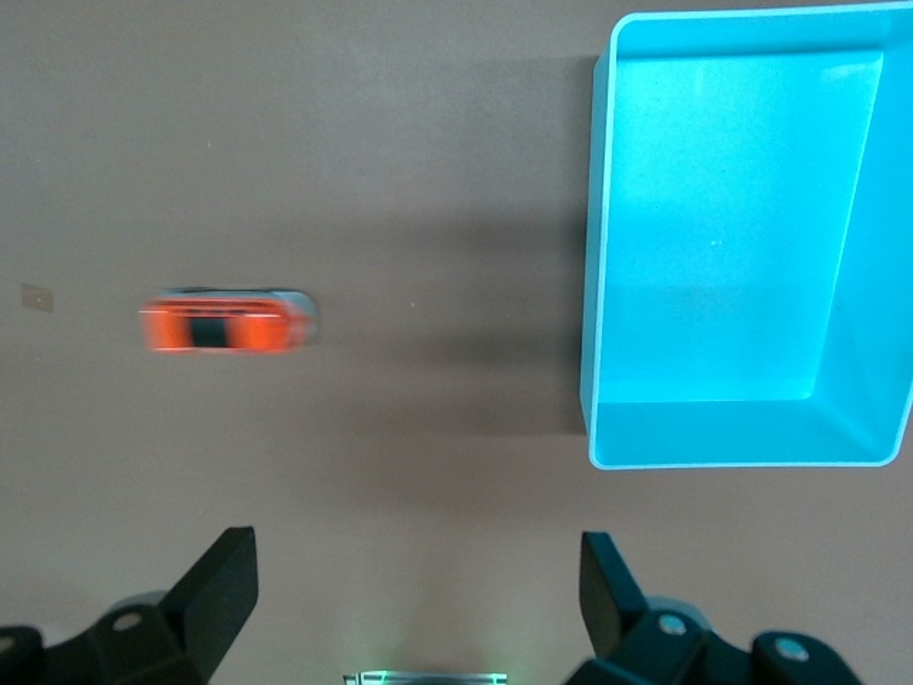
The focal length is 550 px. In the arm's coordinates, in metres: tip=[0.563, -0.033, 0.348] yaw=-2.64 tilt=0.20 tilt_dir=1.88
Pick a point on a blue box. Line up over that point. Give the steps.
Blue box: at (749, 288)
Where the gripper would land: (458, 289)
Error right in the image ~ 0.258 m
Error up in the image ~ 0.000 m
Image right, in the arm's axes = (cos(yaw), sin(yaw)) = (cos(-2.64), sin(-2.64)) = (-0.877, -0.481)
Image up, in the arm's axes = (-sin(yaw), cos(yaw)) = (0.481, -0.877)
Move = error right * image right + error up * image up = 0.258 * (-0.877, -0.481) + 0.000 * (0.481, -0.877) = (-0.226, -0.124) m
Goal = tip + move = (0.563, -0.033) + (-0.226, -0.124) = (0.337, -0.157) m
Length of the move = sqrt((-0.226)**2 + (-0.124)**2) = 0.258 m
Lined up before moving (within 0.02 m)? 0.258 >= 0.02, so no
